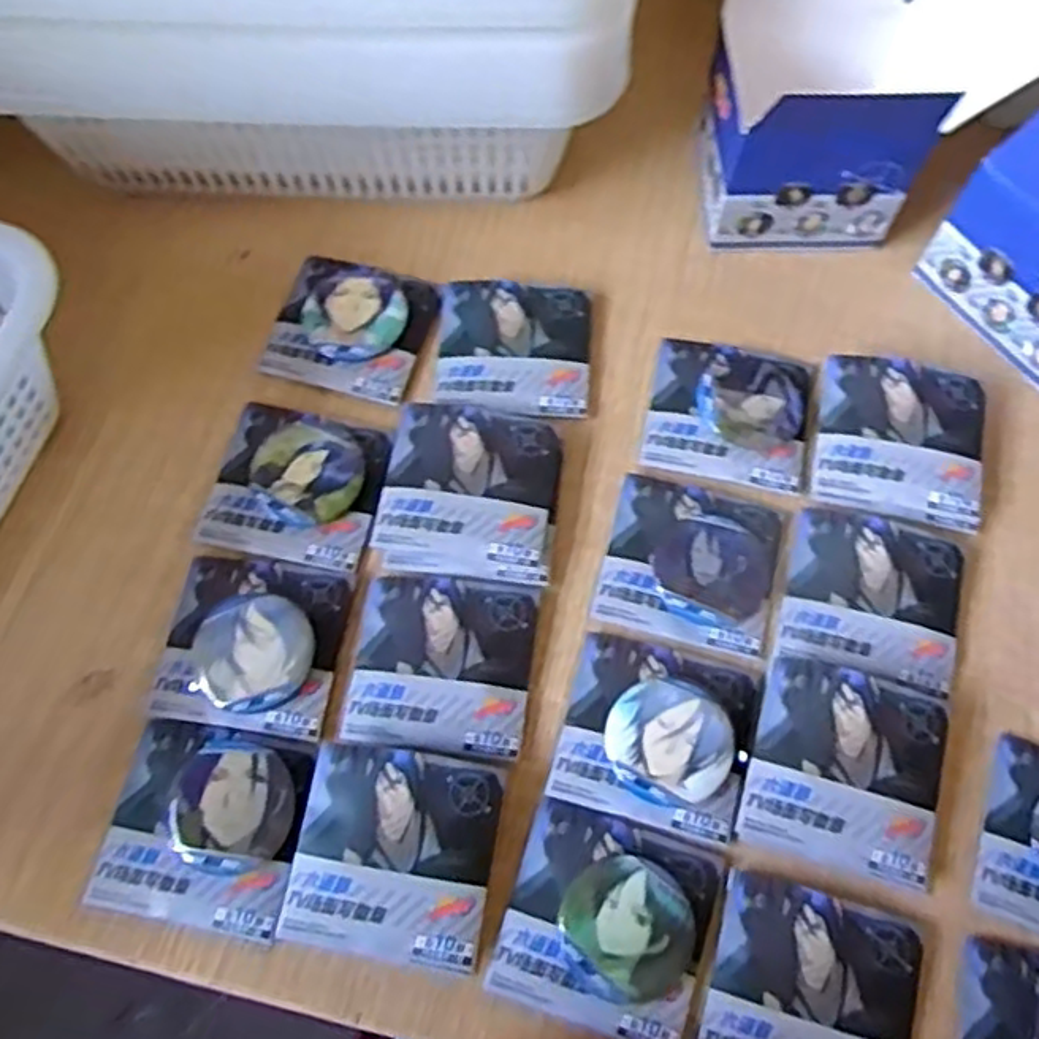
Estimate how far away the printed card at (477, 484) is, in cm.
45.4
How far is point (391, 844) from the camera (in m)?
0.378
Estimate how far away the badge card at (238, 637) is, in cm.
42.6
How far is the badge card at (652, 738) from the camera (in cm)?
41.1
